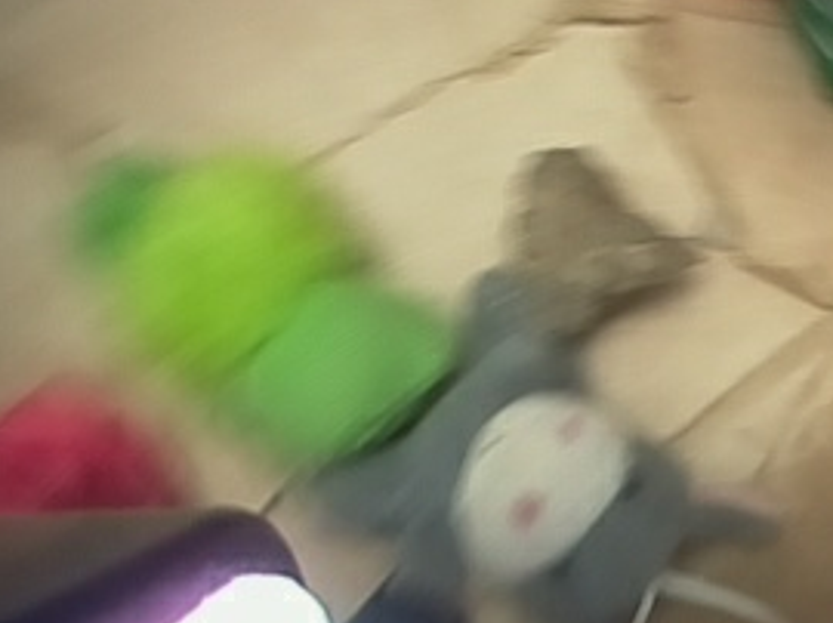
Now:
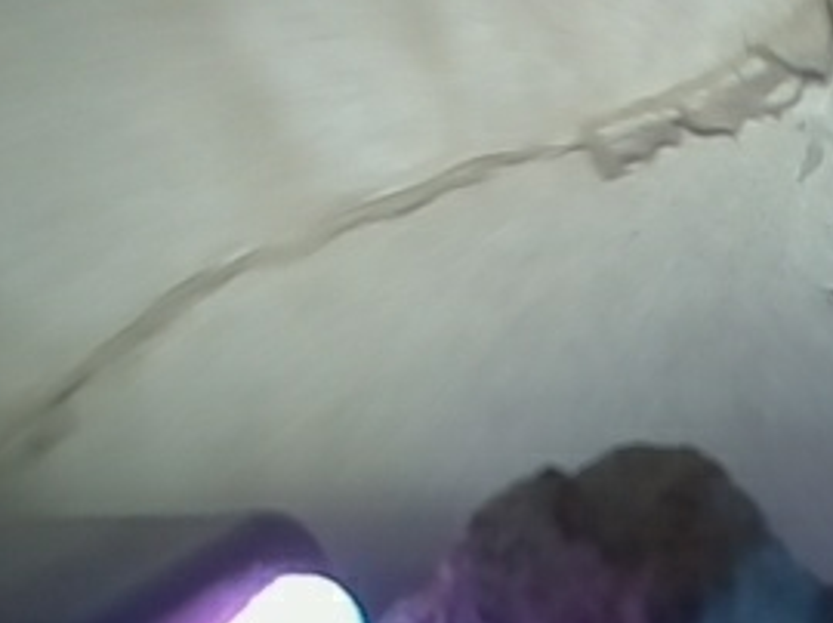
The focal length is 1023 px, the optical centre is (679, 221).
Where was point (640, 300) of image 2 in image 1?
[518, 123]
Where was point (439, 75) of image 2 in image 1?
[419, 46]
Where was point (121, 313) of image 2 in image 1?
[303, 167]
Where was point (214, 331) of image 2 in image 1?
[344, 167]
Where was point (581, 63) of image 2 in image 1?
[476, 31]
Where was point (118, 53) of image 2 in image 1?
[281, 60]
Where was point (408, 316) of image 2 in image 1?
[424, 146]
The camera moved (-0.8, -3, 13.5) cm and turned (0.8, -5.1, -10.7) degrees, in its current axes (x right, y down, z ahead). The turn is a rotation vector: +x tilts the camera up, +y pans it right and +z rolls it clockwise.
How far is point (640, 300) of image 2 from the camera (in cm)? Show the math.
Match in image 1: (518, 123)
Lens distortion: small
With the camera's turn undone = (518, 123) rotated by (-0.8, 5.1, 10.7) degrees = (629, 119)
Parallax in y = 119 − 300 = -181 px
Pixels from centre = 119 − 221 = -102 px
Depth = (focal length × move down − pixels from centre × move ahead) ÷ parallax = (1023 × (-3) − (-102) × 13.5) ÷ (-181) = (-3069 − (-1377)) ÷ (-181) = -1692 ÷ (-181) = 9.3 cm
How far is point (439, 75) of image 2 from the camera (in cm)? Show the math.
Match in image 1: (419, 46)
Lens distortion: small
With the camera's turn undone = (419, 46) rotated by (-0.8, 5.1, 10.7) degrees = (549, 27)
Parallax in x = 549 − 439 = 110 px
Pixels from centre = 549 − 679 = -130 px
Depth = (focal length × move right − pixels from centre × move ahead) ÷ parallax = (1023 × (-0.8) − (-130) × 13.5) ÷ 110 = (-818.4 − (-1755)) ÷ 110 = 936.6 ÷ 110 = 8.5 cm
